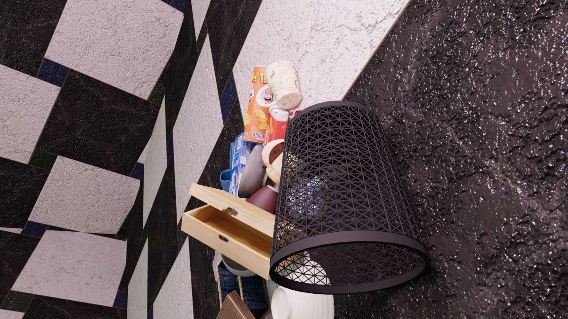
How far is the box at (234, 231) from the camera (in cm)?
88.4
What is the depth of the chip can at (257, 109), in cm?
113.3
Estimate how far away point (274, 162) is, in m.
0.912
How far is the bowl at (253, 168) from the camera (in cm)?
104.0
